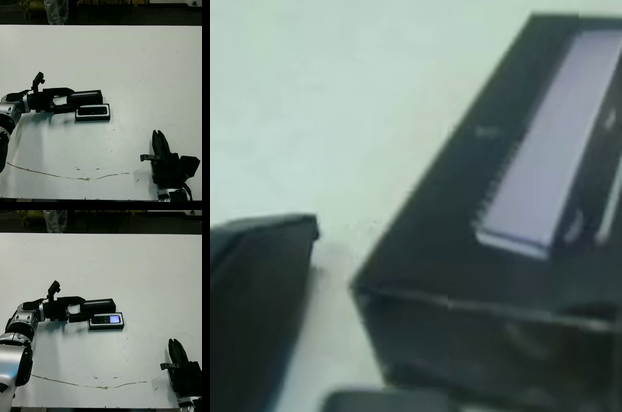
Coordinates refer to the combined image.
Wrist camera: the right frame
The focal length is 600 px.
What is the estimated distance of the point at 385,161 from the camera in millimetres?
157

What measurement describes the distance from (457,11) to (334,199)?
10.0 cm

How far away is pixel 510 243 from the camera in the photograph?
106 millimetres

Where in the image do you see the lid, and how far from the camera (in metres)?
(563,207), 0.111 metres

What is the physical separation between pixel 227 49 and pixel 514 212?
0.312 feet

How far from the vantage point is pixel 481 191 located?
0.119 meters

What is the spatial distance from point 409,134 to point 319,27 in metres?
0.045

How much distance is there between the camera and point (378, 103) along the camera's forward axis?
6.75 inches

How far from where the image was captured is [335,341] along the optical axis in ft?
0.381

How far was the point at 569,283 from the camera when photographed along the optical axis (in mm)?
96

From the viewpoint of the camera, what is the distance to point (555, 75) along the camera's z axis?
0.151 m

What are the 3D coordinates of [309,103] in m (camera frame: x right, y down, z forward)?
(-0.025, -0.025, 0.165)

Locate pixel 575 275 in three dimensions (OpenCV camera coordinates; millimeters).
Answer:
(26, 11, 97)

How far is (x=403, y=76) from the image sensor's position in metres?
0.182
